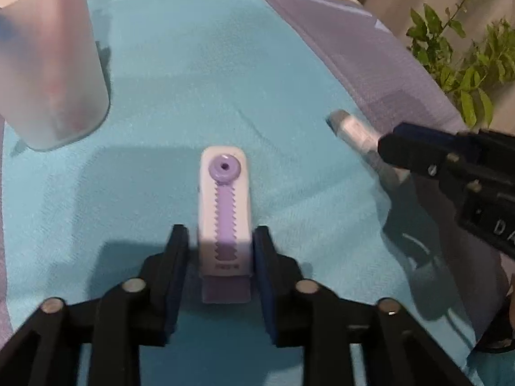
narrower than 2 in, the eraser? yes
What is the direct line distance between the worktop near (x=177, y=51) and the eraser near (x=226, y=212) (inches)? 5.3 in
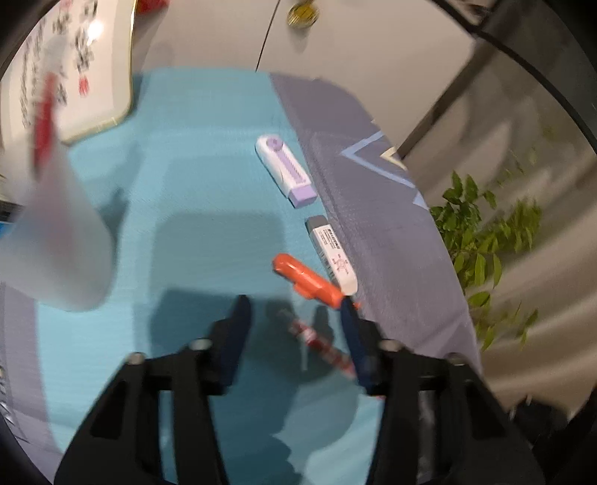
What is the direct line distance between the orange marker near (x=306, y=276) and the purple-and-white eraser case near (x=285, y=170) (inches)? 3.5 in
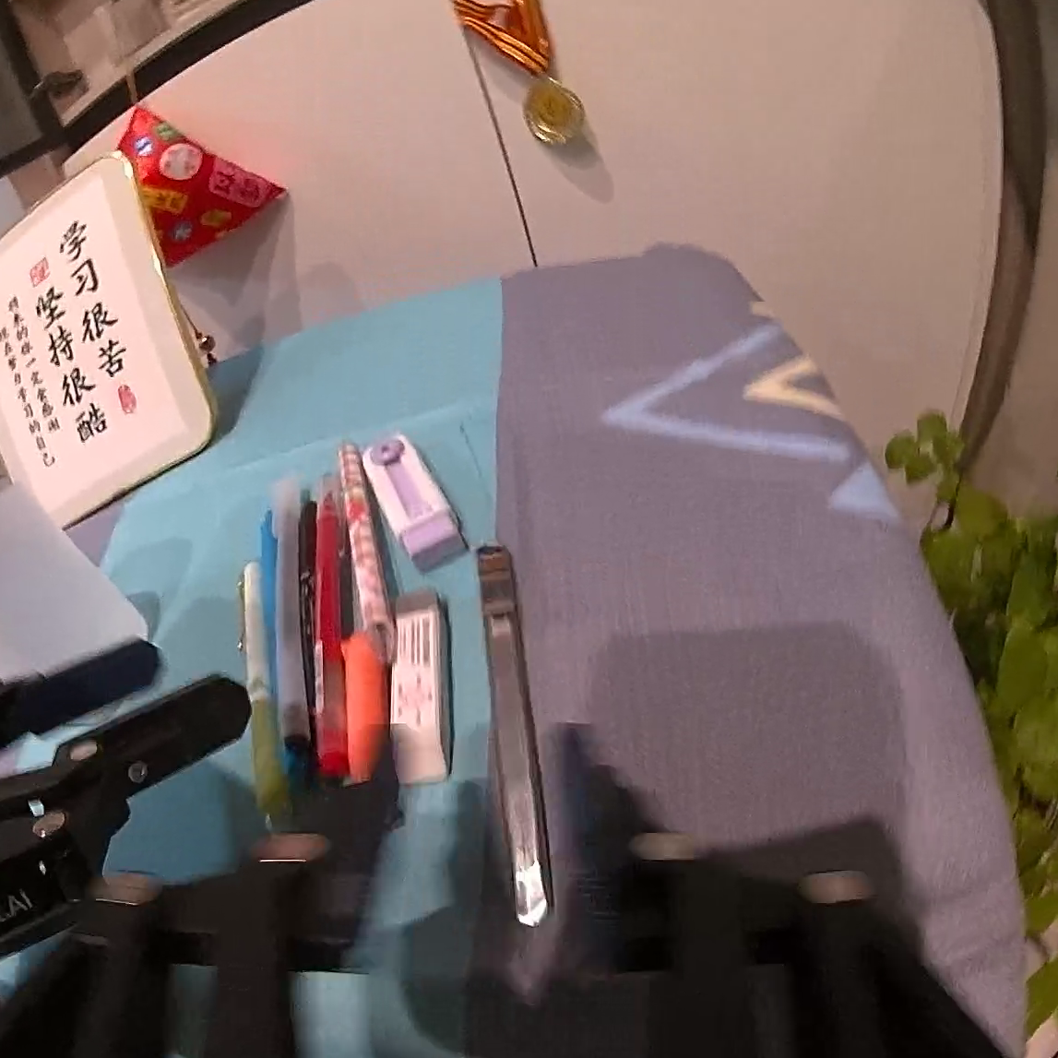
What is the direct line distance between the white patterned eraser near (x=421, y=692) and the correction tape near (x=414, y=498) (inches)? 3.3 in
